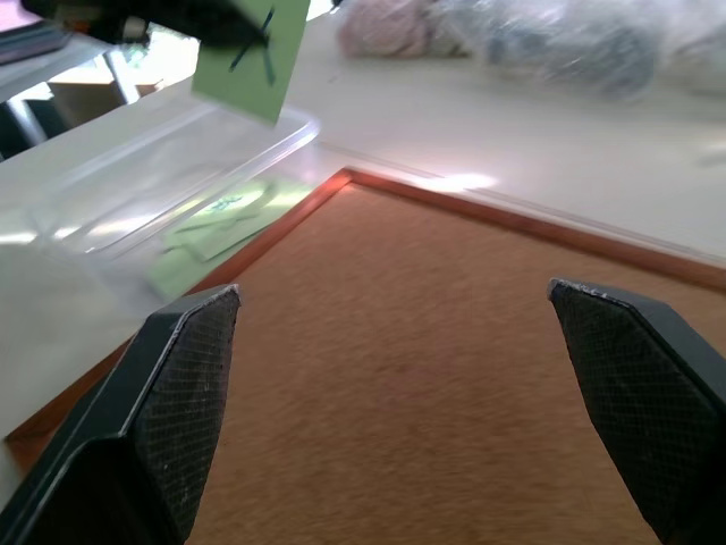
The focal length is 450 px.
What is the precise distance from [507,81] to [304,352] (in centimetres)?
38.5

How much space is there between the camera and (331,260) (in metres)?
0.30

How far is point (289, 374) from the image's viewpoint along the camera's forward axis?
0.24m

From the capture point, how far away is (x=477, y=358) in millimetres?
228

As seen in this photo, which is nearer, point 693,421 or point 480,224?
point 693,421

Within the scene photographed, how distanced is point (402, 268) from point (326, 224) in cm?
7.9

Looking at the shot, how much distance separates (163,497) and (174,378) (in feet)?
0.05

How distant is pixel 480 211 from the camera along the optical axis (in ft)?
1.03

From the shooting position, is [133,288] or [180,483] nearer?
[180,483]

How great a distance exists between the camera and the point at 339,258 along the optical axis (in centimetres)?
30.6

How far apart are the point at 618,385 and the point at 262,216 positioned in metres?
0.32

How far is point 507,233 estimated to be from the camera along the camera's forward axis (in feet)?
0.97

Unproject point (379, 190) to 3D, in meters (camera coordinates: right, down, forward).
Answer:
(0.018, -0.065, 0.360)

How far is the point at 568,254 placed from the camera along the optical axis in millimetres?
271

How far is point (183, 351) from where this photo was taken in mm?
69

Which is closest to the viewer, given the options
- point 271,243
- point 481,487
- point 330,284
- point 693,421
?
point 693,421

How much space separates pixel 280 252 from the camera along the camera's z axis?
31.9 centimetres

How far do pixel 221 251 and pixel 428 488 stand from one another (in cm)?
22.6

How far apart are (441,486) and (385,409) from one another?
1.75 inches

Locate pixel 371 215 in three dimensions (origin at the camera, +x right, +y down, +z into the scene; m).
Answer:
(0.011, -0.042, 0.337)

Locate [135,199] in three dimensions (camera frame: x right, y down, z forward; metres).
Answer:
(-0.206, -0.066, 0.413)

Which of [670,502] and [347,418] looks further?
[347,418]

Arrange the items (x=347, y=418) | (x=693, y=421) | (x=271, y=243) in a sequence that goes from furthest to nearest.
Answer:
(x=271, y=243)
(x=347, y=418)
(x=693, y=421)
